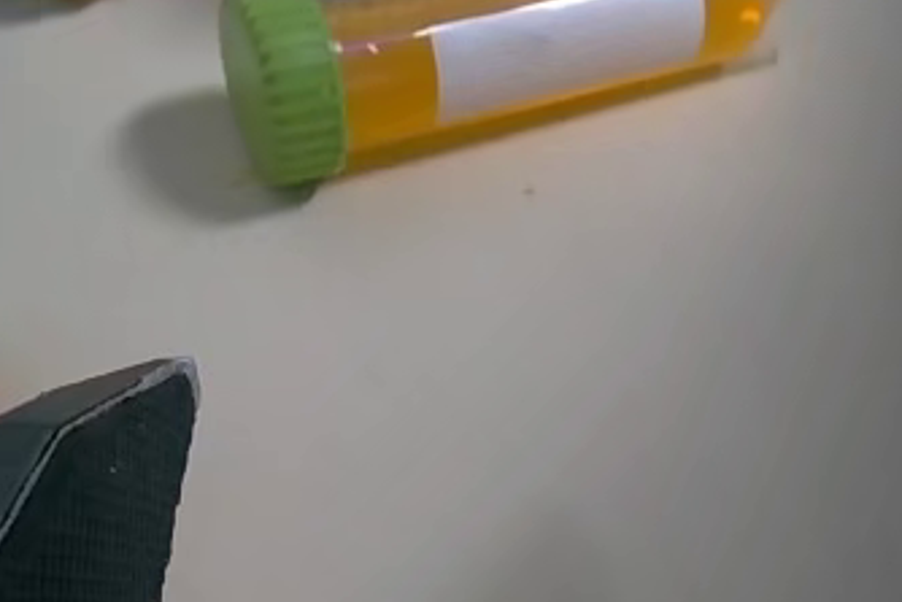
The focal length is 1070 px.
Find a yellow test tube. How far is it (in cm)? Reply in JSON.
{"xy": [355, 76], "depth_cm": 18.3}
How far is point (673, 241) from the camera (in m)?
0.198
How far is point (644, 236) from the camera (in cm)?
19.8
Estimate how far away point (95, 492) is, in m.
0.078
